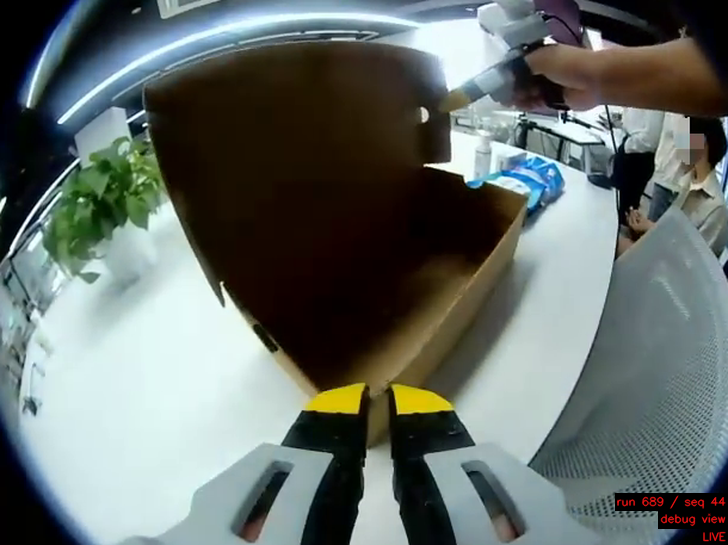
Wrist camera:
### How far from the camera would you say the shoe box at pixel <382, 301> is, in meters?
0.268

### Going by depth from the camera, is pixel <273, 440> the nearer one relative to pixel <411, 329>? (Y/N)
Y

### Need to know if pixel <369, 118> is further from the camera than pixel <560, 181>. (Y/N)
N

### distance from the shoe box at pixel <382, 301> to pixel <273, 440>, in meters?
0.178

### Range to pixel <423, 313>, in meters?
0.249

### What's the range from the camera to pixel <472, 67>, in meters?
3.168

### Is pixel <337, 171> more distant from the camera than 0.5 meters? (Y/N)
N

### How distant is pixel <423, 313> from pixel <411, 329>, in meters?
0.024

